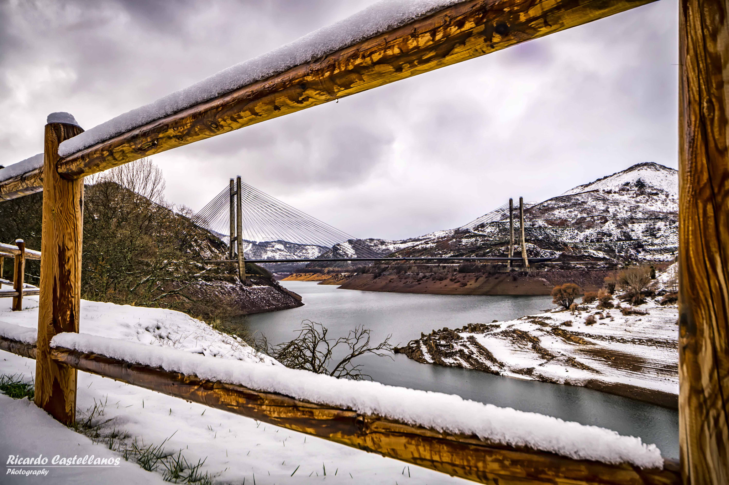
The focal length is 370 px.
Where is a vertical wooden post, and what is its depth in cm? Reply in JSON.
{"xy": [59, 272], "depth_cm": 131.5}
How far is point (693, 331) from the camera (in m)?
0.80
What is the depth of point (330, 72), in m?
1.00
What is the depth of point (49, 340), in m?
1.30
